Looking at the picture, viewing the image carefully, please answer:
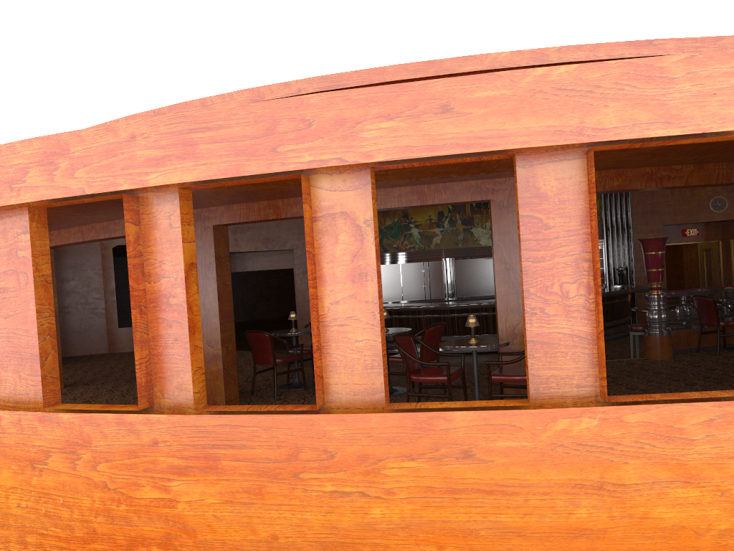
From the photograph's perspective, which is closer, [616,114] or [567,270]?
[616,114]

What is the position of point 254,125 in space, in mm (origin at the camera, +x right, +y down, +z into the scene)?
(-679, -957, 3845)

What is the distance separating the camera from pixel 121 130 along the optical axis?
4.11m

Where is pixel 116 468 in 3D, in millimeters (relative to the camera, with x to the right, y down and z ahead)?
(-1672, 1230, 4242)

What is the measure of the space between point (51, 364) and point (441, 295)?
39.5 ft

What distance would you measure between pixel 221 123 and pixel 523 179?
6.10ft

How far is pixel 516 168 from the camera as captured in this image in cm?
376

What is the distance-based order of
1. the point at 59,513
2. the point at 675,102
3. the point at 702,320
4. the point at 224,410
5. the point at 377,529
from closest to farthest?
1. the point at 675,102
2. the point at 377,529
3. the point at 224,410
4. the point at 59,513
5. the point at 702,320

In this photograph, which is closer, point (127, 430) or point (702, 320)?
point (127, 430)

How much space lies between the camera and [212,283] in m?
7.09

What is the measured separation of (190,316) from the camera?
4112mm

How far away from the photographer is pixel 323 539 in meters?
3.84

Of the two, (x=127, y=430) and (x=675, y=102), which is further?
(x=127, y=430)

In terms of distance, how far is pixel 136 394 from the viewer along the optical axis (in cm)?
838

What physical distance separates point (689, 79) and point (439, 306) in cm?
943

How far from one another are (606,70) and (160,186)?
2.86 m

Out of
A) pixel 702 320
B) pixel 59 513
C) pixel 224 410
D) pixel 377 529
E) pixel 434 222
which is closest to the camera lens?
pixel 377 529

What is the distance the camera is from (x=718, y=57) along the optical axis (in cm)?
343

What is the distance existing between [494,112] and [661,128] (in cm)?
90

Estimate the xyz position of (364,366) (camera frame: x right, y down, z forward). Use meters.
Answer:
(-0.02, 0.51, 3.96)

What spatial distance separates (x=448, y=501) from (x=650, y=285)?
601 cm

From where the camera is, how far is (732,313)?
361 inches

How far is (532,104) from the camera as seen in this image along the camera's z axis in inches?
139
